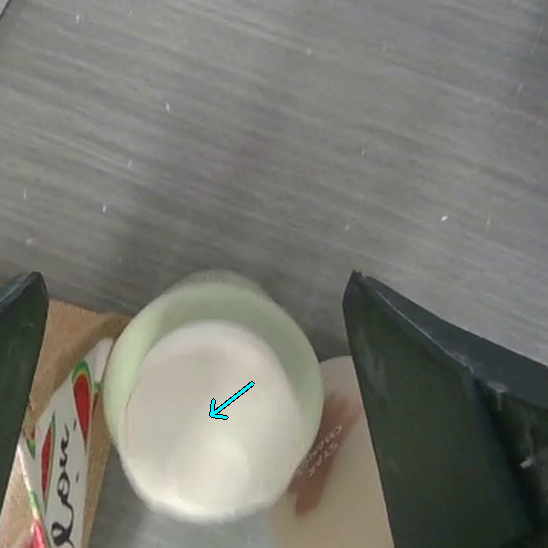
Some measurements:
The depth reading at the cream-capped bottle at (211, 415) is 14 centimetres.
